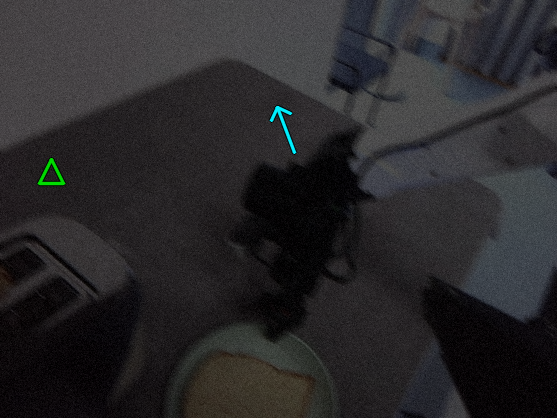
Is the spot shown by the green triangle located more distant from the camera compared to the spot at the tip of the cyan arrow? no
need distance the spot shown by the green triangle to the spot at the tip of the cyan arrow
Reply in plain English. About 518 millimetres, straight-line.
